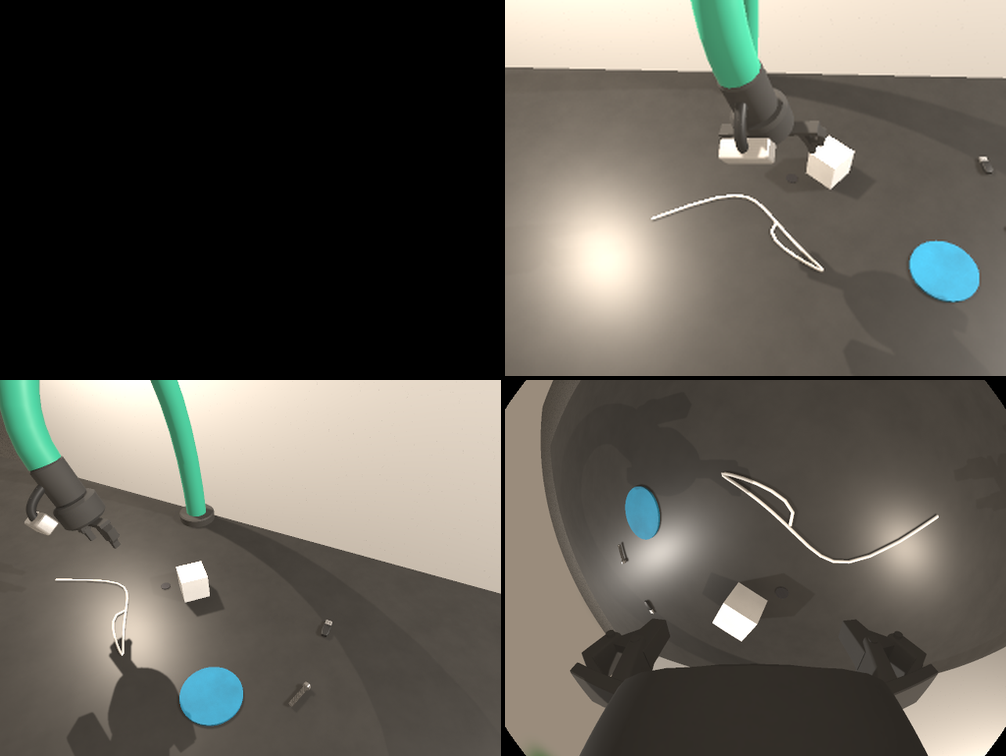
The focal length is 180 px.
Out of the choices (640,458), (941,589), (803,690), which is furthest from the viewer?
(640,458)

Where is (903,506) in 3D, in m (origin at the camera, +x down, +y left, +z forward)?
(-0.071, -0.171, 0.156)

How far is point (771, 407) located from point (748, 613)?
26.0 centimetres

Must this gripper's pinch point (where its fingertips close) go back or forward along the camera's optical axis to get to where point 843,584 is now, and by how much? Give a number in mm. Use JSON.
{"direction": "forward", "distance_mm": 144}

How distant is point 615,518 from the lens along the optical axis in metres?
0.311

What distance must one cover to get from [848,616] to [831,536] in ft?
0.421

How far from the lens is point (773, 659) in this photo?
13.57 inches

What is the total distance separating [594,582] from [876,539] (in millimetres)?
828

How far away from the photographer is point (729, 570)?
0.274 meters

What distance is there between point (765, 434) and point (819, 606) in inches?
9.36

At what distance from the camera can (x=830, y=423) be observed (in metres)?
0.144

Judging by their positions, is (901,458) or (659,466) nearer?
(901,458)

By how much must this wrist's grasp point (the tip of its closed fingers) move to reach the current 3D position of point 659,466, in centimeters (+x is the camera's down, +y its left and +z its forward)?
(-18.6, 14.6, 14.4)

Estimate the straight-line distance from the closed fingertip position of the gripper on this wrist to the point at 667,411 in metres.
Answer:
0.305

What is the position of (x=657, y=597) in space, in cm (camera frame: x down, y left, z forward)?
(6.6, 22.1, 37.5)

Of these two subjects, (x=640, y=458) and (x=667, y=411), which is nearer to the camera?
(x=667, y=411)

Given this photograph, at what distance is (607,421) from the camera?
20.5 centimetres

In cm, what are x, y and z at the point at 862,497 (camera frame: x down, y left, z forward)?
(-7.9, -11.9, 17.1)

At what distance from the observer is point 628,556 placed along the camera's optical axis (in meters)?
0.348

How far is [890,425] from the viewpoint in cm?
11.9

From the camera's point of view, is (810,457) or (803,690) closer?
(803,690)

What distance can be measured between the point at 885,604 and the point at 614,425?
0.574m

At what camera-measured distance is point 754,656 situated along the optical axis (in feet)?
1.183

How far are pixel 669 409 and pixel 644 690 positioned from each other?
1.032 feet

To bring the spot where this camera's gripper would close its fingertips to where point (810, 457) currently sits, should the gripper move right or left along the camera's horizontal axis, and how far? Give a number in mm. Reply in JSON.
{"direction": "right", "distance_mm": 61}

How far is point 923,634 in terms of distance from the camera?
0.213 metres

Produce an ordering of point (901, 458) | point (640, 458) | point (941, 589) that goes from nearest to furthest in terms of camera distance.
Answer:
point (901, 458), point (941, 589), point (640, 458)
